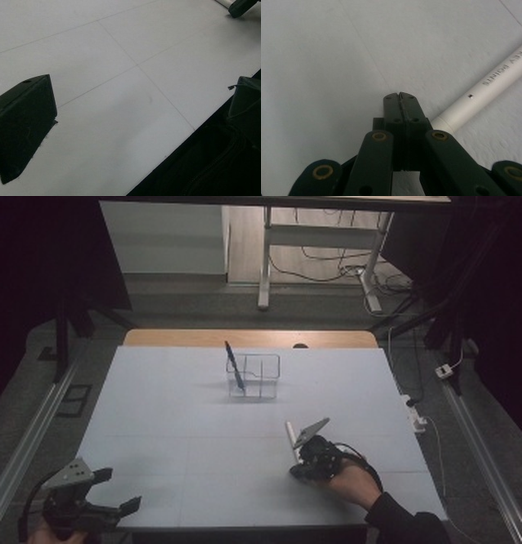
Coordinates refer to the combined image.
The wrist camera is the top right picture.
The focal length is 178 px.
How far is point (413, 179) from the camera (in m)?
0.103
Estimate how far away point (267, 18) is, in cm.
14.4
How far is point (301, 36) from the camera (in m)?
0.136
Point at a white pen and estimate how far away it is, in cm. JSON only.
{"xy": [495, 73], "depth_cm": 10.8}
